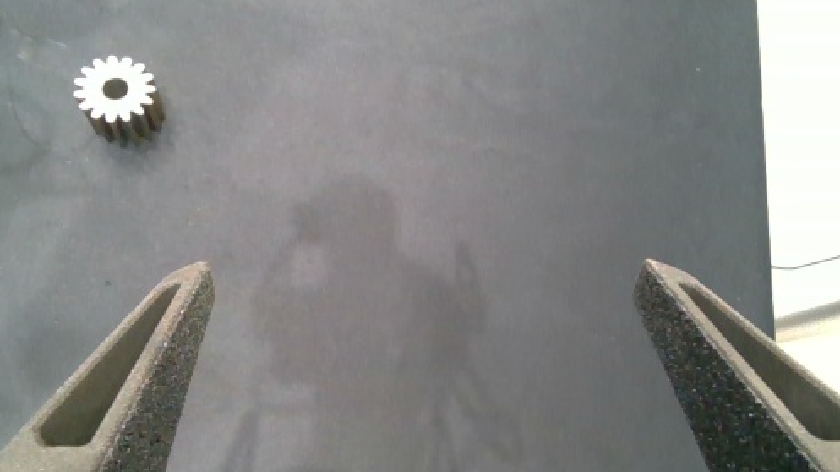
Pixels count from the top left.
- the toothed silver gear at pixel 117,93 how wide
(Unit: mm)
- ~41 millimetres.
